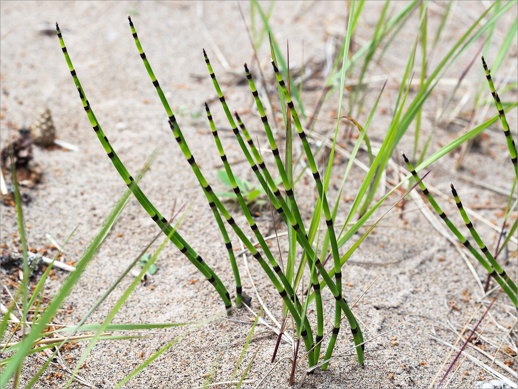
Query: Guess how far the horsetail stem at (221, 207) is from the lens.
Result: Approximately 18.8 inches.
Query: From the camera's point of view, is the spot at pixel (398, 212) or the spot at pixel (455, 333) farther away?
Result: The spot at pixel (398, 212).
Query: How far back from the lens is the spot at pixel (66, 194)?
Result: Approximately 26.0 inches.
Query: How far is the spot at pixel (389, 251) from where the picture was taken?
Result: Approximately 24.4 inches.
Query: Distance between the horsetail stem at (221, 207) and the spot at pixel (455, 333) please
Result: Approximately 9.3 inches.
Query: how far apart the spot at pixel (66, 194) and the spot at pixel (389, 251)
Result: Approximately 13.3 inches.
